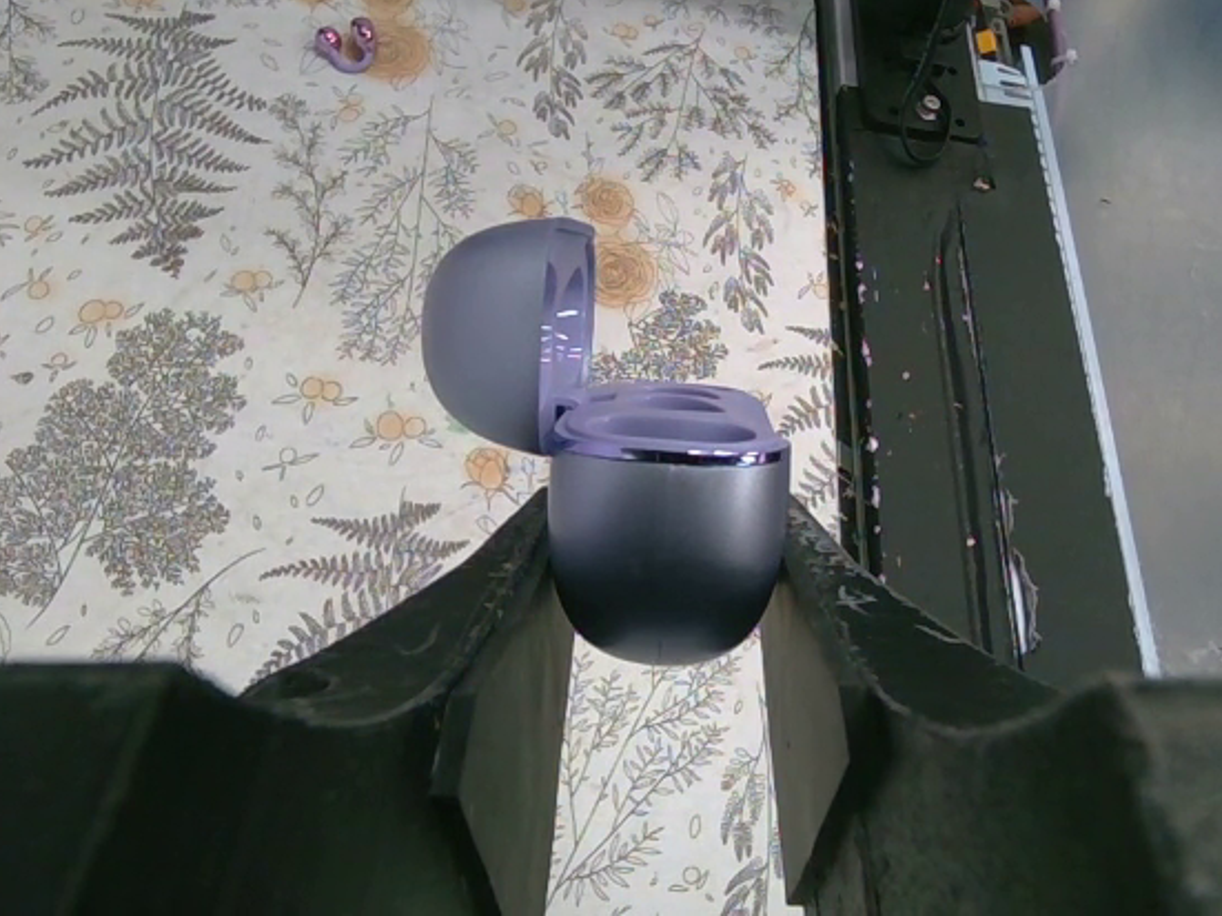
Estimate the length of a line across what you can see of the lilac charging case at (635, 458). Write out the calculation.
True size ≈ 5.3 cm
Opposite edges: (497, 227), (742, 638)
Apparent size = √((742 − 497)² + (638 − 227)²) = 478 px
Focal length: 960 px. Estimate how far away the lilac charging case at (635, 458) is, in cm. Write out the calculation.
Depth = focal length × true size / apparent size = 960 × 5.3 / 478 = 10.6 cm
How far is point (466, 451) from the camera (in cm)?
40.0
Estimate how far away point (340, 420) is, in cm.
39.5
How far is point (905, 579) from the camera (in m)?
0.414
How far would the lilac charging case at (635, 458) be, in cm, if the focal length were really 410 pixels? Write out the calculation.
Depth = focal length × true size / apparent size = 410 × 5.3 / 478 = 4.5 cm
